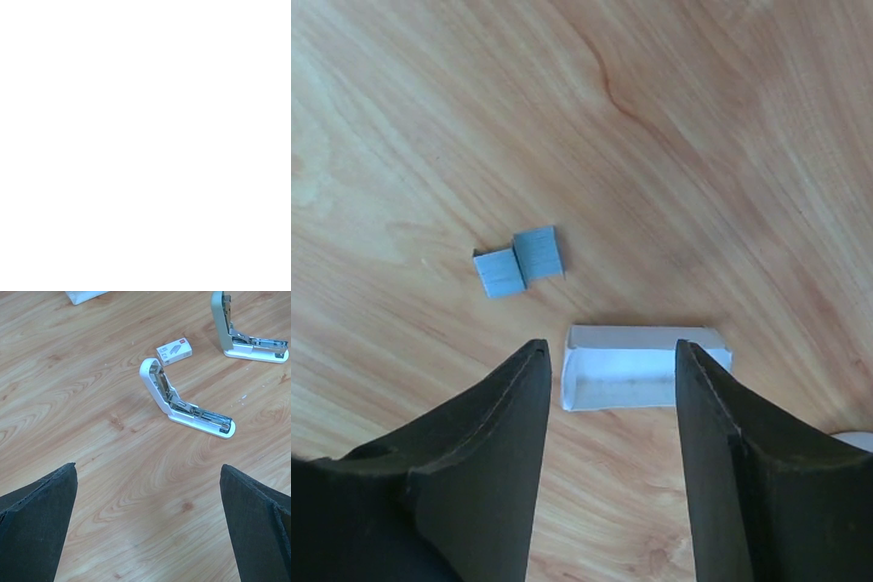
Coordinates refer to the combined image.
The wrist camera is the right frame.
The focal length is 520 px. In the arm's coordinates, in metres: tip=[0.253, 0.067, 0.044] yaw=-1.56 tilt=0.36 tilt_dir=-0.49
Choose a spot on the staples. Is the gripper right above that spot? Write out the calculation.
Staples: pixel (521, 260)
Spot straight below the gripper: (579, 291)
Offset right in the picture ≈ -0.018 m
Offset up in the picture ≈ 0.016 m
Picture right, in the arm's axes = (cos(yaw), sin(yaw)) = (cos(-1.56), sin(-1.56)) = (0.011, -1.000)
Picture up, in the arm's axes = (-sin(yaw), cos(yaw)) = (1.000, 0.011)
Move = offset right · picture right + offset up · picture up = -0.018 · (0.011, -1.000) + 0.016 · (1.000, 0.011) = (0.016, 0.018) m
Goal = tip + move = (0.253, 0.067) + (0.016, 0.018) = (0.269, 0.085) m
Length of the move = √(0.016² + 0.018²) = 0.024 m
Lined up (within 0.02 m)? 0.024 ≥ 0.02, so no
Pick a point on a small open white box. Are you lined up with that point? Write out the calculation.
Small open white box: pixel (644, 368)
Spot straight below the gripper: (579, 291)
Offset right in the picture ≈ 0.021 m
Offset up in the picture ≈ -0.027 m
Picture right, in the arm's axes = (cos(yaw), sin(yaw)) = (cos(-1.56), sin(-1.56)) = (0.011, -1.000)
Picture up, in the arm's axes = (-sin(yaw), cos(yaw)) = (1.000, 0.011)
Move = offset right · picture right + offset up · picture up = 0.021 · (0.011, -1.000) + (-0.027) · (1.000, 0.011) = (-0.027, -0.021) m
Goal = tip + move = (0.253, 0.067) + (-0.027, -0.021) = (0.226, 0.046) m
Length of the move = √((-0.027)² + (-0.021)²) = 0.034 m
Lined up (within 0.02 m)? 0.034 ≥ 0.02, so no
